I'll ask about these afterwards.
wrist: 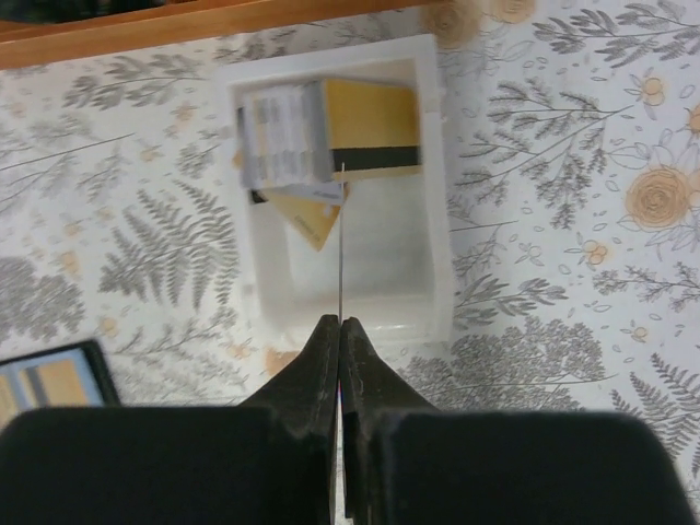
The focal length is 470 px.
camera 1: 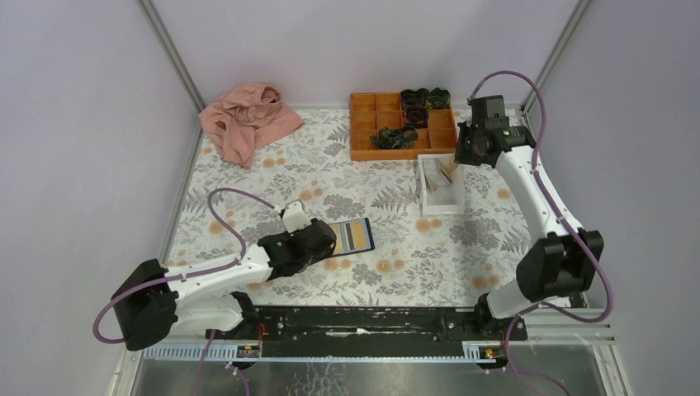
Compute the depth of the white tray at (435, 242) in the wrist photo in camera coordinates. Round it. about 28 centimetres
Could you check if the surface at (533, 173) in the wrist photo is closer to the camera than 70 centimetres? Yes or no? yes
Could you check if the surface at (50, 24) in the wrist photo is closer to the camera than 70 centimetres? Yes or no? yes
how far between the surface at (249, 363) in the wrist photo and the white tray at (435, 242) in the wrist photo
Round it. about 18 centimetres
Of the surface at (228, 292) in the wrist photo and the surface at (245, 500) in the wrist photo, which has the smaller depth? the surface at (245, 500) in the wrist photo
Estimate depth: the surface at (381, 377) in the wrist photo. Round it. about 9 centimetres
